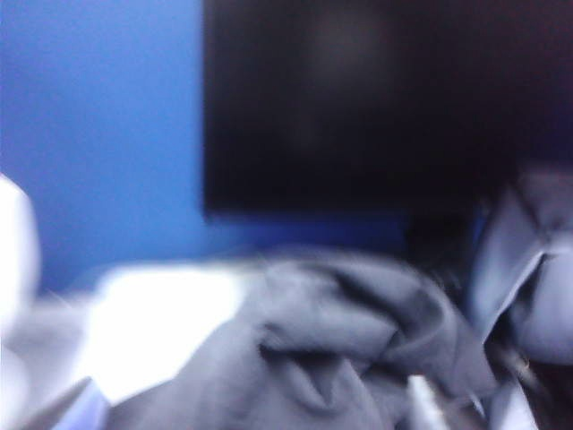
Check: the point at column 157, row 28 nearer than 26 centimeters to camera? Answer in JSON. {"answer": false}
What's the camera depth reading for the point at column 150, row 30 (cm)? Roughly is fine. Answer in JSON. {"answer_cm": 43}
Tell me how far into the scene the point at column 119, row 227 sits, measured from the camera. (Unit: cm) Roughly is fine. Answer in JSON. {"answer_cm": 51}
Tell me how far into the scene the point at column 40, row 113 sits, measured from the camera. (Unit: cm) Roughly is fine. Answer in JSON. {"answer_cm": 44}
How far away from the viewer does the point at column 220, row 256 sit (cm)? Roughly is fine. Answer in JSON. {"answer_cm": 55}
I want to know how far the point at column 467, row 98 is from the camera. (Unit: cm) Roughly is fine. Answer in JSON. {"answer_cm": 39}
